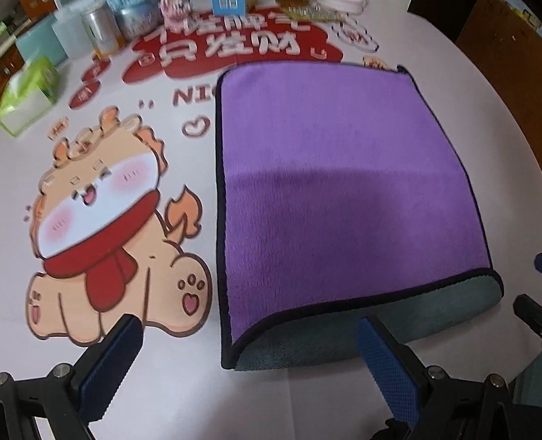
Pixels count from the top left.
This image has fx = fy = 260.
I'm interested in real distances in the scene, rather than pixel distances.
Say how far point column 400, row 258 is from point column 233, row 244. 144 millimeters
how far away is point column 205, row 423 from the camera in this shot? 146 millimeters
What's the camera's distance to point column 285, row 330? 160 millimeters
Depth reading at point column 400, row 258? 202 millimeters
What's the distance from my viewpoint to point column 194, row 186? 219 millimeters
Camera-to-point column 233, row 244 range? 197 millimeters
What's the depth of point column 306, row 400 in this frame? 159 millimeters
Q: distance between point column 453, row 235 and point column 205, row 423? 287 millimeters
